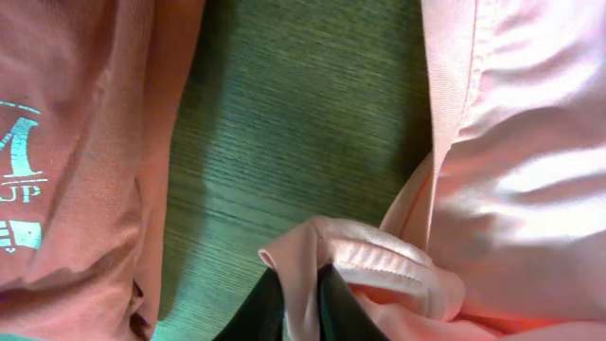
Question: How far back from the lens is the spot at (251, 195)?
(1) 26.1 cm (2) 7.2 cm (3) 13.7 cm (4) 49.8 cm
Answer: 3

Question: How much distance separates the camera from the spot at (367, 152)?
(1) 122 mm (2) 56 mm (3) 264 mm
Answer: 1

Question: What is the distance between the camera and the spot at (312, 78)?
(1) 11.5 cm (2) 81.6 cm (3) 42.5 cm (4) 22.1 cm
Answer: 1

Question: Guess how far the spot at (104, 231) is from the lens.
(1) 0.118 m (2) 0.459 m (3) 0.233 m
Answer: 1

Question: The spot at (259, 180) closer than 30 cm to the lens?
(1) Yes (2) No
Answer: 1

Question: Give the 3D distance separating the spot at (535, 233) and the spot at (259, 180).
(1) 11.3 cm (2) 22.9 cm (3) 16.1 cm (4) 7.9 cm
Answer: 1

